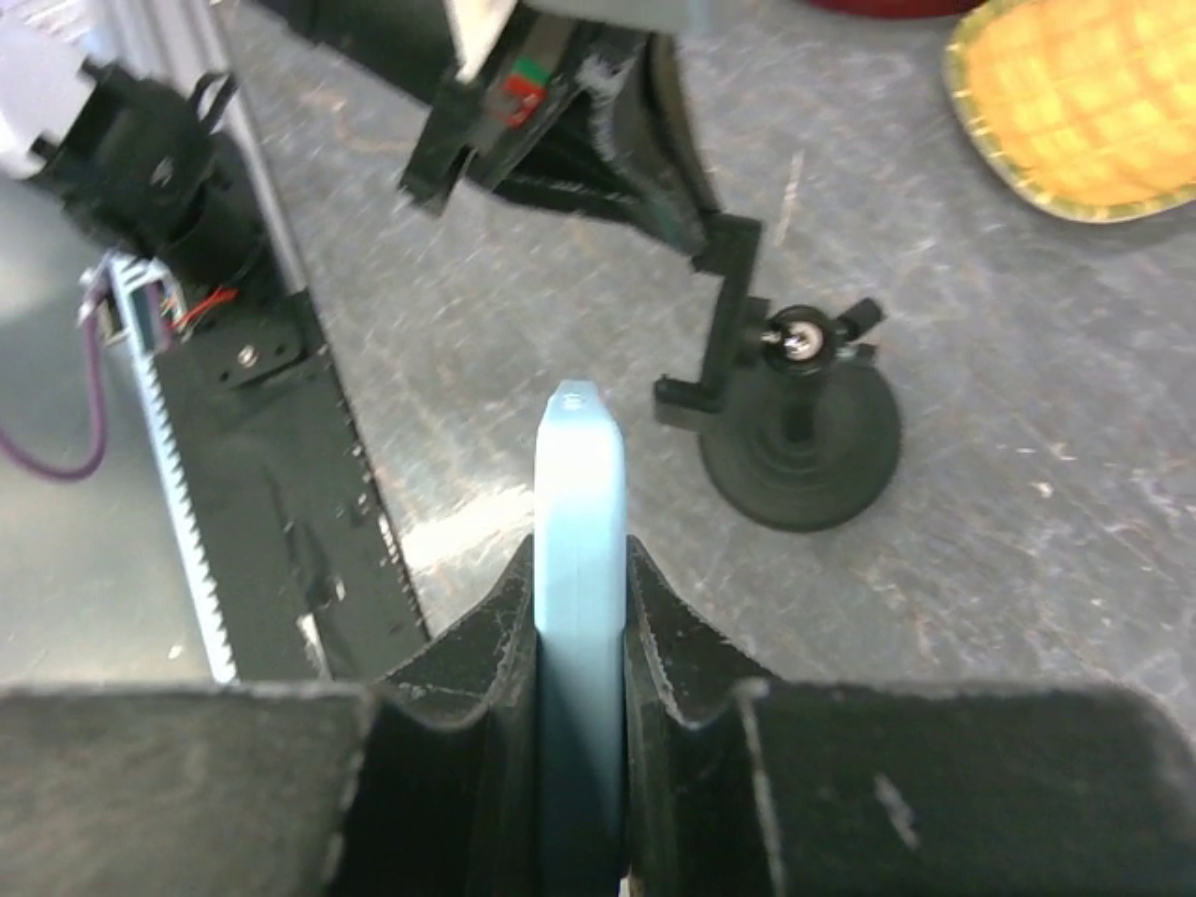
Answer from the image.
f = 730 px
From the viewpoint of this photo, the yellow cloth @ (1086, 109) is 45.1 centimetres away.
